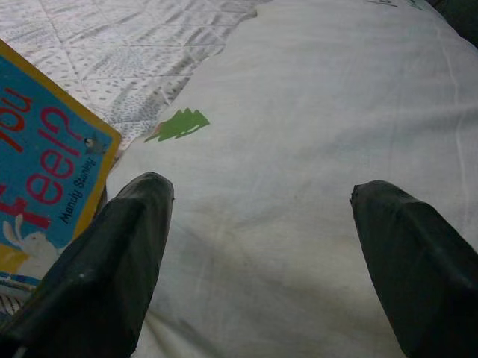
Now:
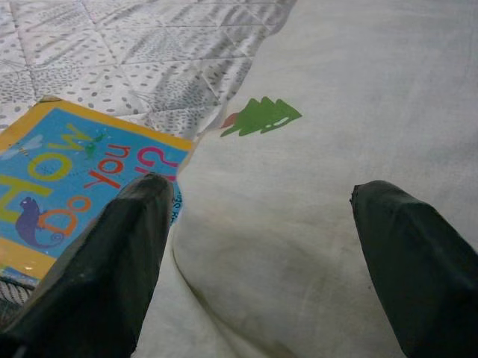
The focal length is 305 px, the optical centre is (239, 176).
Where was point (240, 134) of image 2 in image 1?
[159, 140]
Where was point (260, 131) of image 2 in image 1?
[175, 137]
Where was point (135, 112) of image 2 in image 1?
hidden
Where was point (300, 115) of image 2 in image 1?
[208, 123]
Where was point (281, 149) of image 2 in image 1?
[189, 152]
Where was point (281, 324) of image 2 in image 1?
[183, 302]
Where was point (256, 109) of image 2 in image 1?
[179, 118]
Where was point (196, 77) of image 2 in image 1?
[154, 92]
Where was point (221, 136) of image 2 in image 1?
[144, 142]
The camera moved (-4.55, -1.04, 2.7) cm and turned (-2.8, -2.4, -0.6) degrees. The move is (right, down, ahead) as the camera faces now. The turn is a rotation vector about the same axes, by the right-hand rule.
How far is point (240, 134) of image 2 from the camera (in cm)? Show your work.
Same point in image 1: (159, 140)
Lens distortion: small
With the camera's turn undone = (159, 140) rotated by (2.8, 2.4, 0.6) degrees = (172, 124)
Disparity in x = 172 − 240 = -68 px
Pixels from centre = 172 − 239 = -67 px
Depth = (focal length × move right − pixels from centre × move ahead) / disparity = (305 × (-4.55) − (-67) × 2.7) / (-68) = (-1387.75 − (-180.9)) / (-68) = -1206.85 / (-68) = 17.7 cm
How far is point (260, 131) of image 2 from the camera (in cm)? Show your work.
Same point in image 1: (175, 137)
Lens distortion: small
With the camera's turn undone = (175, 137) rotated by (2.8, 2.4, 0.6) degrees = (188, 122)
Disparity in x = 188 − 260 = -72 px
Pixels from centre = 188 − 239 = -51 px
Depth = (focal length × move right − pixels from centre × move ahead) / disparity = (305 × (-4.55) − (-51) × 2.7) / (-72) = (-1387.75 − (-137.7)) / (-72) = -1250.05 / (-72) = 17.4 cm
